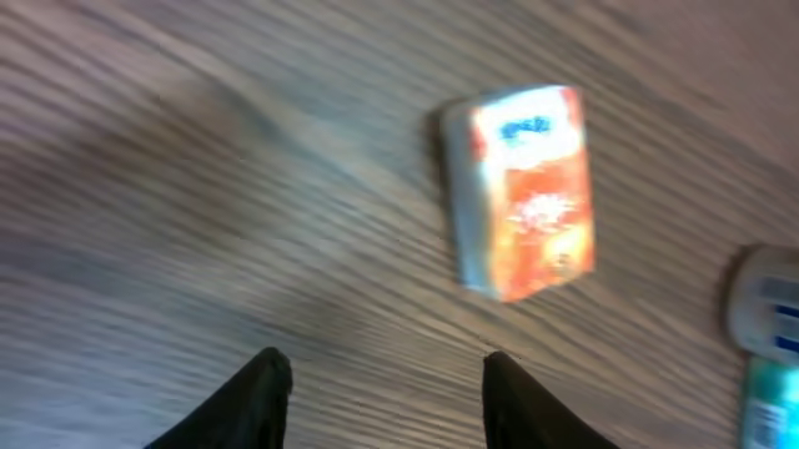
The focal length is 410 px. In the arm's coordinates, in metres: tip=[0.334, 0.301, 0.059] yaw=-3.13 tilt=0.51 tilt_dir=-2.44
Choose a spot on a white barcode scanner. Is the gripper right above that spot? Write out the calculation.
White barcode scanner: at (764, 287)
Where the gripper would land: (329, 297)
Gap right in the picture ≈ 0.232 m
Gap up in the picture ≈ -0.014 m, after correcting for the viewing angle (in raw pixels, the point is above the landing spot)
Picture right, in the arm's axes = (cos(yaw), sin(yaw)) = (cos(-3.13), sin(-3.13)) = (-1.000, -0.012)
Picture up, in the arm's axes = (-sin(yaw), cos(yaw)) = (0.012, -1.000)
Move = gap right × picture right + gap up × picture up = 0.232 × (-1.000, -0.012) + (-0.014) × (0.012, -1.000) = (-0.232, 0.011) m
Goal = tip + move = (0.334, 0.301) + (-0.232, 0.011) = (0.102, 0.312) m
Distance to move = √((-0.232)² + 0.011²) = 0.232 m
Lined up (within 0.02 m)? 0.232 ≥ 0.02, so no
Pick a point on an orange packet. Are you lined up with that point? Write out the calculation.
Orange packet: at (517, 155)
Where the gripper would land: (329, 297)
Gap right in the picture ≈ 0.064 m
Gap up in the picture ≈ 0.053 m
Picture right, in the arm's axes = (cos(yaw), sin(yaw)) = (cos(-3.13), sin(-3.13)) = (-1.000, -0.012)
Picture up, in the arm's axes = (-sin(yaw), cos(yaw)) = (0.012, -1.000)
Move = gap right × picture right + gap up × picture up = 0.064 × (-1.000, -0.012) + 0.053 × (0.012, -1.000) = (-0.063, -0.054) m
Goal = tip + move = (0.334, 0.301) + (-0.063, -0.054) = (0.271, 0.247) m
Distance to move = √((-0.063)² + (-0.054)²) = 0.083 m
Lined up (within 0.02 m)? 0.083 ≥ 0.02, so no
